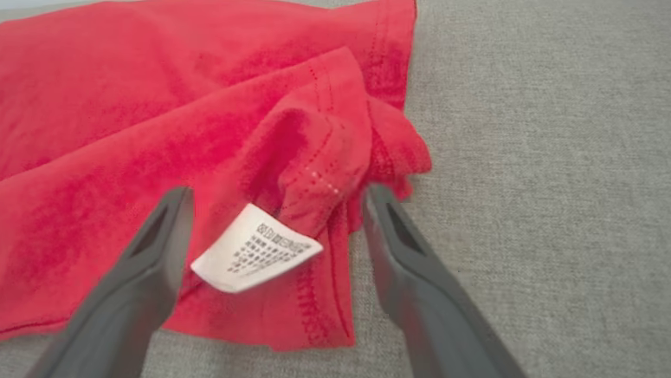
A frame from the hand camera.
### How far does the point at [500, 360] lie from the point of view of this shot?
around 2.7 in

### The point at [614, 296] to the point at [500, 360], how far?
around 3.7 in

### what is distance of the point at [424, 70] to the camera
around 8.9 in

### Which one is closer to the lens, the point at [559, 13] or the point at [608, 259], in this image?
the point at [608, 259]

